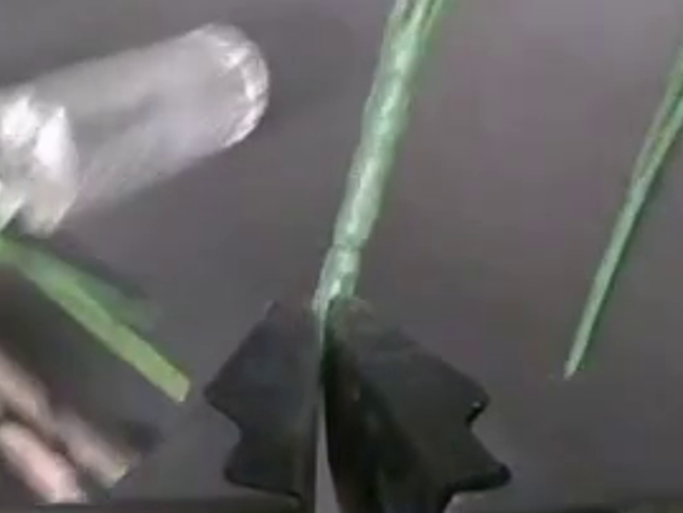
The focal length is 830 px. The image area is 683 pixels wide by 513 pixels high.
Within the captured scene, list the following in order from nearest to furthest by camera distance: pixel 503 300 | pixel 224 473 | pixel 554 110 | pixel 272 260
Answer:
pixel 224 473, pixel 554 110, pixel 503 300, pixel 272 260

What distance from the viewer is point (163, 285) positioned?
0.463m

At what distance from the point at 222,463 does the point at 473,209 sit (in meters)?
0.282

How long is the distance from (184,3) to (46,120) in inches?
4.74

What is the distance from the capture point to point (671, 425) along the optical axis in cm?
33.3

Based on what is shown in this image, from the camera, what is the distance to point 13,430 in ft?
2.086

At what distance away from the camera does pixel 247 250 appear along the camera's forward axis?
0.416m

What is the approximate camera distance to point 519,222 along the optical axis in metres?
0.330

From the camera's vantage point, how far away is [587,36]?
0.936 ft

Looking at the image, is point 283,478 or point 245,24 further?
point 245,24

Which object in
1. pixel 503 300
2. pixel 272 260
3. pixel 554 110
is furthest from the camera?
pixel 272 260

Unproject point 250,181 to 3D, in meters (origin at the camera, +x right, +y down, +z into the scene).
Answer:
(-0.045, -0.037, 0.396)

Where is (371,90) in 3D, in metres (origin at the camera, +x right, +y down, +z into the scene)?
(0.012, -0.069, 0.339)

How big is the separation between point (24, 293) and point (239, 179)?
234mm

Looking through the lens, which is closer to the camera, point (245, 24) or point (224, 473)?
point (224, 473)

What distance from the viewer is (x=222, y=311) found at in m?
0.445

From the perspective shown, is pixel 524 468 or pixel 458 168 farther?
pixel 458 168

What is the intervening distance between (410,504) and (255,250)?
1.142 feet

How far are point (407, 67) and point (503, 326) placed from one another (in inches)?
4.51

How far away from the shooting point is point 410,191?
1.147 ft

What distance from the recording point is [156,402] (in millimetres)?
514

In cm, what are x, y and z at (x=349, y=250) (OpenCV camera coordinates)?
(0.2, -0.4, 38.0)
